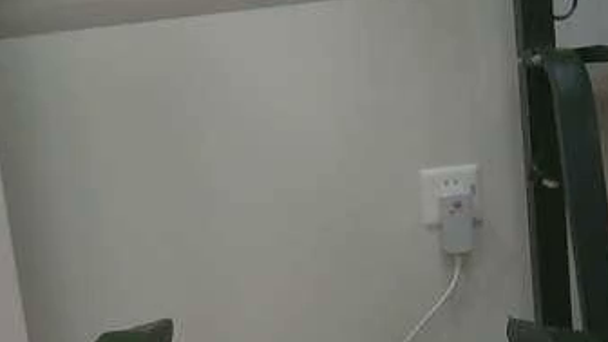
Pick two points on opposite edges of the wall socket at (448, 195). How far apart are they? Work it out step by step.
Physical span ≈ 8.3 cm
Opposite edges: (420, 198), (478, 193)
Span in the image = √((478 − 420)² + (198 − 193)²) = 58 px
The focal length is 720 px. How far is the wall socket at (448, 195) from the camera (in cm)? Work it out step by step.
Depth = focal length × physical span / span in the image = 720 × 8.3 / 58 = 103.0 cm
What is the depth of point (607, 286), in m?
0.766
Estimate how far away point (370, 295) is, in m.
1.057
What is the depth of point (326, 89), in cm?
101.7
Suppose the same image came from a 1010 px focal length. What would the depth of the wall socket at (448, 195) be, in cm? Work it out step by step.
Depth = focal length × physical span / span in the image = 1010 × 8.3 / 58 = 144.5 cm
